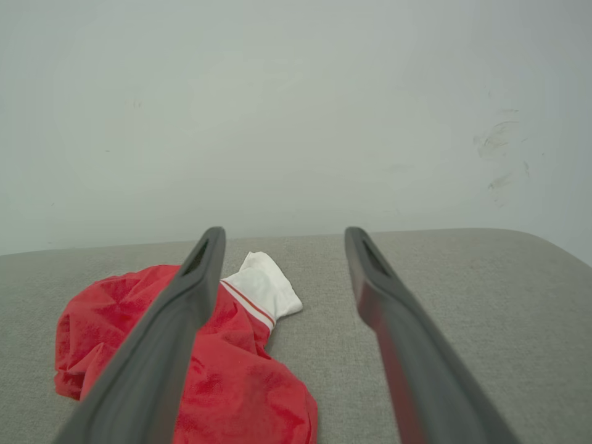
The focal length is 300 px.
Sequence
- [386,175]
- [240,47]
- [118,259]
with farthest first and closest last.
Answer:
[386,175] > [240,47] > [118,259]

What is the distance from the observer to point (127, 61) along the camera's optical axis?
0.604 meters

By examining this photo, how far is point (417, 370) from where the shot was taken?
0.205 feet

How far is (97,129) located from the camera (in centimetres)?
66.1

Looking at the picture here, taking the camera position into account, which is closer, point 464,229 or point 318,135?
point 464,229

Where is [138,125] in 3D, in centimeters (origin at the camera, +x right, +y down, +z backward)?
(-35.3, -21.7, -65.2)

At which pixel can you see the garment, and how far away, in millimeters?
[233, 370], 207 millimeters

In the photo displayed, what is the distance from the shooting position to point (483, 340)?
0.287m

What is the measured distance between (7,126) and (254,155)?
61.6 cm

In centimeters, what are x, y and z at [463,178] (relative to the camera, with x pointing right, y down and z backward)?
(35.3, -9.2, -64.7)

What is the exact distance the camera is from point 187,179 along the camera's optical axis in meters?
0.690

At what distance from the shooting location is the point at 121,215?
29.11 inches

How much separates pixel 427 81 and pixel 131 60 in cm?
60.1

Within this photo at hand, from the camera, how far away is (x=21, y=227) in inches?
30.59

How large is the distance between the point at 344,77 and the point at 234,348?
0.547m

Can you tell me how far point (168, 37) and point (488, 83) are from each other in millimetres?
633

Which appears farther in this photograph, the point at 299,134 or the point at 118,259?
the point at 299,134

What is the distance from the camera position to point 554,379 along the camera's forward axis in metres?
0.245
